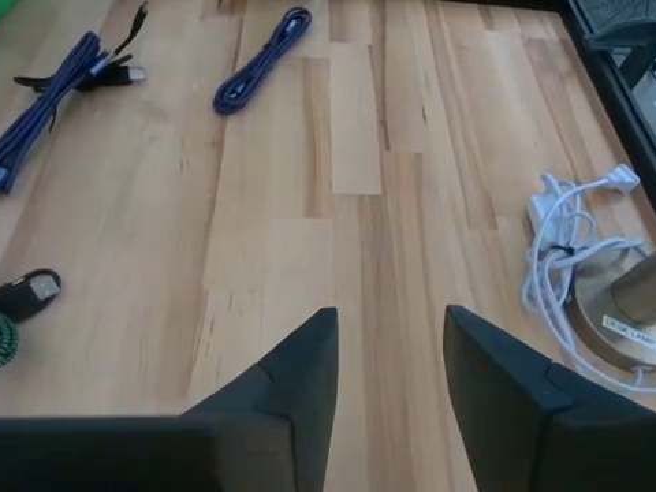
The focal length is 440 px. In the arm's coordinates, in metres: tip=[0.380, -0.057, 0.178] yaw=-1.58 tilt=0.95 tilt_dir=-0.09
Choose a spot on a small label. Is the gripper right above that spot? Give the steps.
Small label: pixel (640, 336)
Spot straight below the gripper: (335, 451)
Offset right in the image ≈ 0.213 m
Offset up in the image ≈ 0.075 m
Image right, in the arm's axes = (cos(yaw), sin(yaw)) = (cos(-1.58), sin(-1.58)) = (-0.009, -1.000)
Image up, in the arm's axes = (-sin(yaw), cos(yaw)) = (1.000, -0.009)
Move = offset right × image right + offset up × image up = 0.213 × (-0.009, -1.000) + 0.075 × (1.000, -0.009) = (0.073, -0.214) m
Goal = tip + move = (0.380, -0.057) + (0.073, -0.214) = (0.453, -0.271) m
Length of the move = √(0.073² + (-0.214)²) = 0.226 m
Lined up (within 0.02 m)? 0.226 ≥ 0.02, so no
